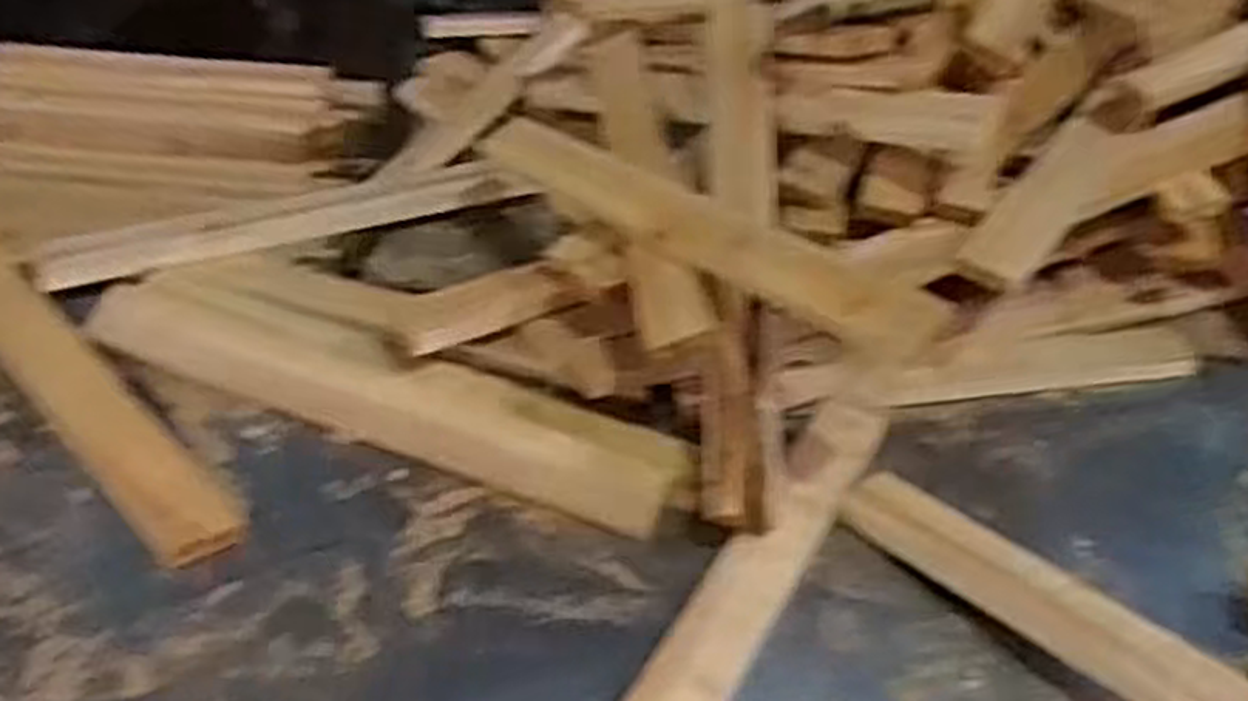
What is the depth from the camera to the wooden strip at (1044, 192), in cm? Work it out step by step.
Edge pixels: (1104, 129), (980, 279)
Actual span across the line of sight ≈ 16.0 cm
Span in pixels = sqrt((1104 - 980)^2 + (279 - 129)^2) = 195 px
Focal length ≈ 1170 px
Distance from the camera = focal length * actual span / span in pixels = 1170 * 16.0 / 195 = 96.0 cm
